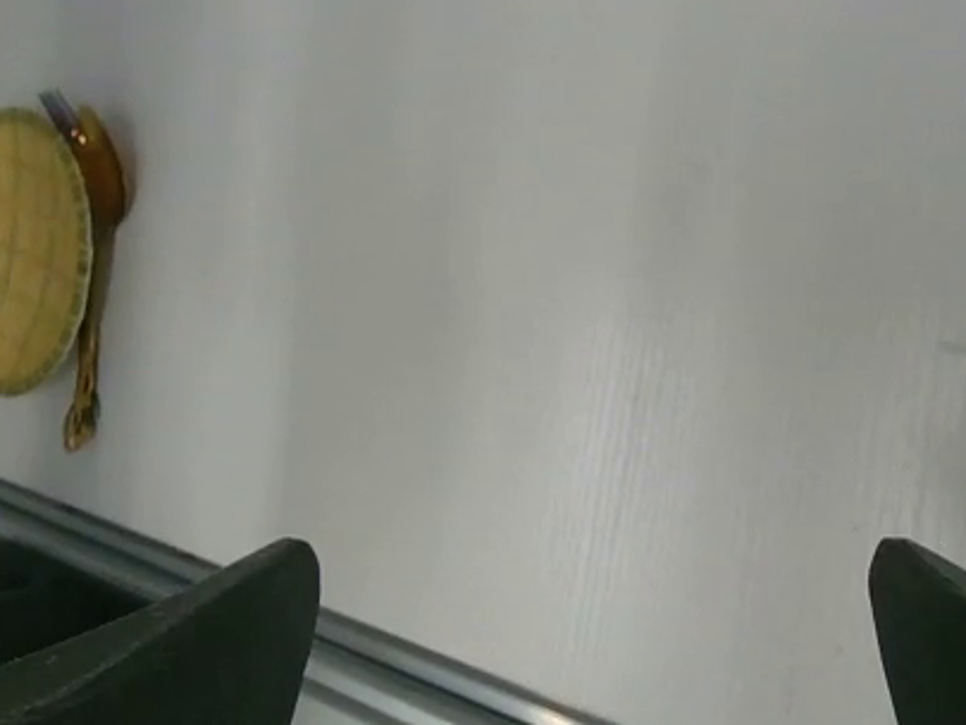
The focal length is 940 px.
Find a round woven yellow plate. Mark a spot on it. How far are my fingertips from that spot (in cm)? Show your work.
Where the fingertips would meet: at (591, 547), depth: about 14.9 cm
Round woven yellow plate: at (13, 208), depth: about 59.1 cm
Ahead = object depth - fingertip depth = 59.1 - 14.9 = 44.2 cm
Right of the fingertips: about -38.1 cm
Down from the fingertips: about -15.5 cm
Total distance = sqrt(ahead^2 + right^2 + down^2) = sqrt(44.2^2 + (-38.1)^2 + (-15.5)^2) = 60.4 cm
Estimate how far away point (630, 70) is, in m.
0.37
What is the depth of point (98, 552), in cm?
56.7
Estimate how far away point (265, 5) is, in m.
0.48
